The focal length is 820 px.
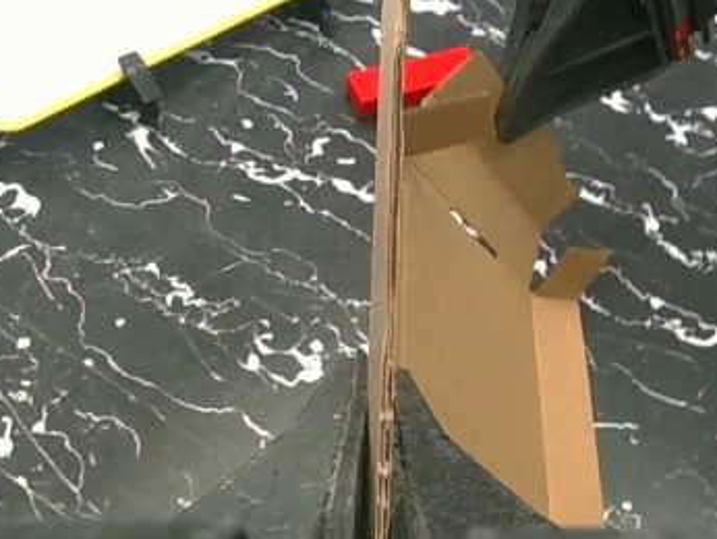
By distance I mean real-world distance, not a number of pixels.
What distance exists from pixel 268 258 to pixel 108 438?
129 mm

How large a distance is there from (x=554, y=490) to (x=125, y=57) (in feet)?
1.114

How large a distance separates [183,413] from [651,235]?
0.288 m

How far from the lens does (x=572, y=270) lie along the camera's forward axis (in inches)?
16.83

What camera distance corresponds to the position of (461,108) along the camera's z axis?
357 millimetres

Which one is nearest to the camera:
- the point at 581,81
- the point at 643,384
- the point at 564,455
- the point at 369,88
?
the point at 581,81

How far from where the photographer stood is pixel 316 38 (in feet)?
1.835

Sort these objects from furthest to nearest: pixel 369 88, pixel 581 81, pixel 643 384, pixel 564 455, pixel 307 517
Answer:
pixel 369 88
pixel 643 384
pixel 564 455
pixel 581 81
pixel 307 517

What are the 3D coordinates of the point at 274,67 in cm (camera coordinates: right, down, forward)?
(-5.5, -13.3, 54.1)

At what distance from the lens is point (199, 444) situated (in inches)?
15.49

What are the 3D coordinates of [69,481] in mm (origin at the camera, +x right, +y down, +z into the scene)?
(-135, 99, 380)

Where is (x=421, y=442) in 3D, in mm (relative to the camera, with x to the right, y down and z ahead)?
(8, 22, 103)

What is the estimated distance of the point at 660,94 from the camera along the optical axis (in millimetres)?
550

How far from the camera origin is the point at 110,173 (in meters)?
0.484

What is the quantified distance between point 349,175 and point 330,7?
13.1 cm

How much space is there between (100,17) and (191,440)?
262 millimetres

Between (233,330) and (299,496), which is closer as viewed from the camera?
(299,496)

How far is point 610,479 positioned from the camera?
394 millimetres

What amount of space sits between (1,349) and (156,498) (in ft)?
0.381

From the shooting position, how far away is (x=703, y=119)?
538 millimetres

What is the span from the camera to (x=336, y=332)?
432mm

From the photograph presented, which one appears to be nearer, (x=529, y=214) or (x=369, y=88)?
(x=529, y=214)
